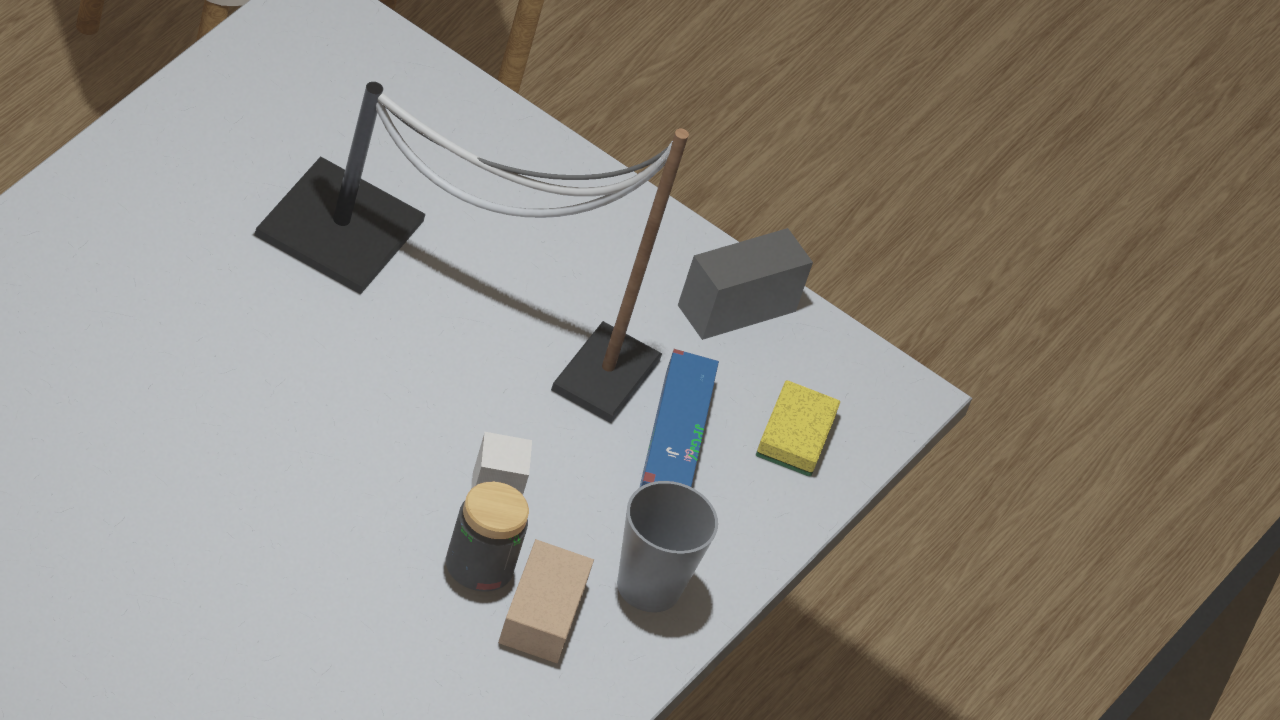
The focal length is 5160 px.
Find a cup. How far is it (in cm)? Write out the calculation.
Position in the image: (663, 543)
Edge pixels: (625, 599), (689, 487)
Span in pixels = sqrt((689 - 625)^2 + (599 - 487)^2) = 129 px
True span ≈ 12.4 cm
Depth = focal length * true span / span in pixels = 5160 * 12.4 / 129 = 496.0 cm
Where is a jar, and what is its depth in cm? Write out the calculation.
Position in the image: (488, 536)
Edge pixels: (472, 588), (504, 484)
Span in pixels = sqrt((504 - 472)^2 + (588 - 484)^2) = 109 px
True span ≈ 10.6 cm
Depth = focal length * true span / span in pixels = 5160 * 10.6 / 109 = 501.8 cm
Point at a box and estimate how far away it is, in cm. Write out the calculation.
Position in the image: (680, 419)
Edge pixels: (655, 417), (703, 428)
Span in pixels = sqrt((703 - 655)^2 + (428 - 417)^2) = 49 px
True span ≈ 4.8 cm
Depth = focal length * true span / span in pixels = 5160 * 4.8 / 49 = 505.5 cm
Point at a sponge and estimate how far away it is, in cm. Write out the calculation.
Position in the image: (798, 428)
Edge pixels: (770, 417), (825, 439)
Span in pixels = sqrt((825 - 770)^2 + (439 - 417)^2) = 59 px
True span ≈ 5.9 cm
Depth = focal length * true span / span in pixels = 5160 * 5.9 / 59 = 516.0 cm
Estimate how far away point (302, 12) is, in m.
5.399
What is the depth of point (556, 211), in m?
5.033
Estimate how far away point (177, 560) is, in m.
4.873
